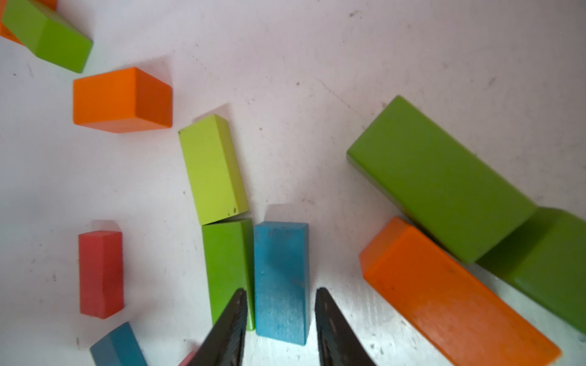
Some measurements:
(1) My hand camera: how far up or down to the green brick at (446, 189) from my aim in m? Round it. Just the number. Count down as positive.
Solution: -0.05
(2) Looking at the image, does the orange brick at (477, 331) sit to the right of the end effector?
Solution: yes
(3) gripper pushed 0.06 m where it points... still short of the blue block at (281, 239)?
Solution: no
(4) Left of the end effector or right of it, where's the green brick at (446, 189)?
Solution: right
